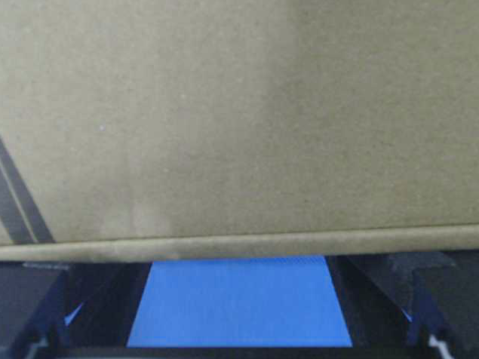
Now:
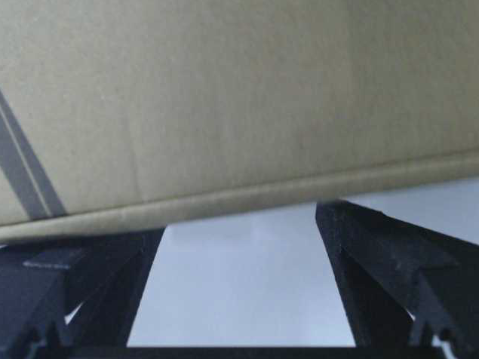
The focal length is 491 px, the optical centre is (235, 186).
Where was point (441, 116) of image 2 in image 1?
out of view
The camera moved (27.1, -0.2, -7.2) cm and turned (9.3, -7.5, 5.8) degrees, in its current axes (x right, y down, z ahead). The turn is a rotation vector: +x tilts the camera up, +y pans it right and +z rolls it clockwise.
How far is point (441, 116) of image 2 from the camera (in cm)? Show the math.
Same point in image 1: out of view, so can't triangulate
Estimated depth ≈ 8.4 cm
